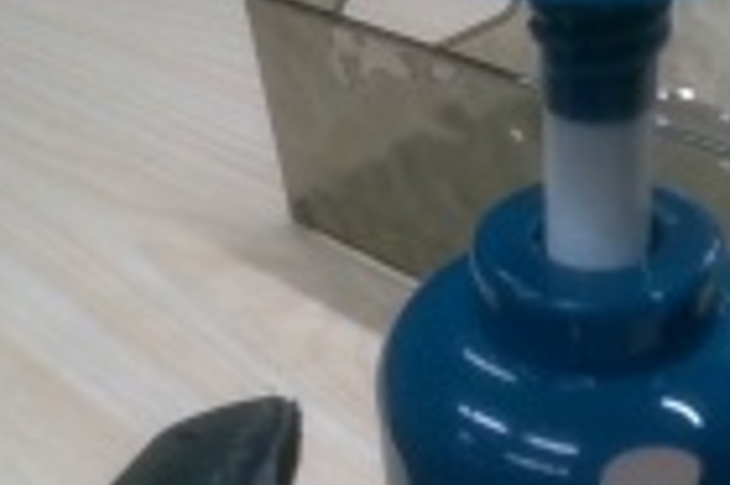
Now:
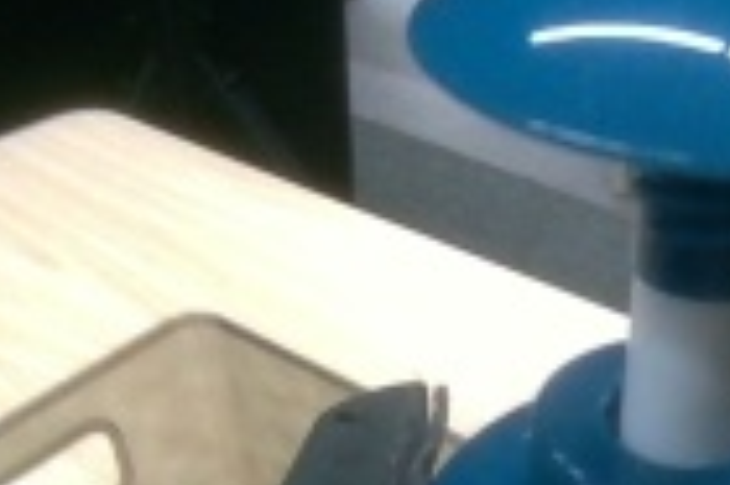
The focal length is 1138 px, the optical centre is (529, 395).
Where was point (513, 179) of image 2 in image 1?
hidden
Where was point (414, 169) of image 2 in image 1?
hidden
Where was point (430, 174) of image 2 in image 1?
hidden
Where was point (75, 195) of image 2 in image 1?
out of view
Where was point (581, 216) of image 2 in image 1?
out of view
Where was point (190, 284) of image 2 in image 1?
out of view
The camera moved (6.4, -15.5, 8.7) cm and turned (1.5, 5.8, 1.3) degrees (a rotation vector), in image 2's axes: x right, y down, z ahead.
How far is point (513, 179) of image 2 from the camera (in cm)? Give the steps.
Same point in image 1: hidden, so can't triangulate
Depth ≈ 197.9 cm
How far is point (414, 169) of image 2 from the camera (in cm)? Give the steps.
Same point in image 1: hidden, so can't triangulate
Depth ≈ 199.5 cm
